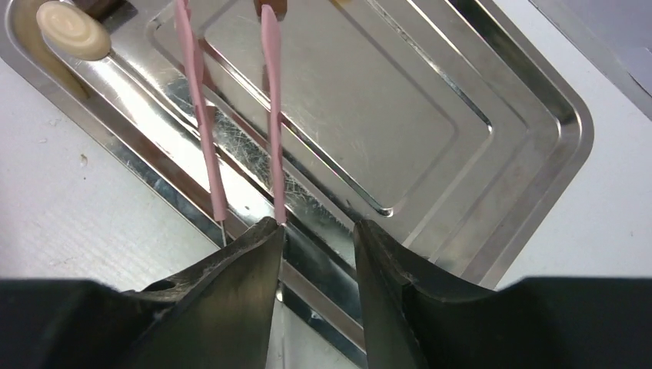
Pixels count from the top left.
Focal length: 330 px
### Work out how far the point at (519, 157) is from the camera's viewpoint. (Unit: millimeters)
254

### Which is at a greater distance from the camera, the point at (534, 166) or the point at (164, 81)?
point at (534, 166)

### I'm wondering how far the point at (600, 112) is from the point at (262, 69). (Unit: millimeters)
275

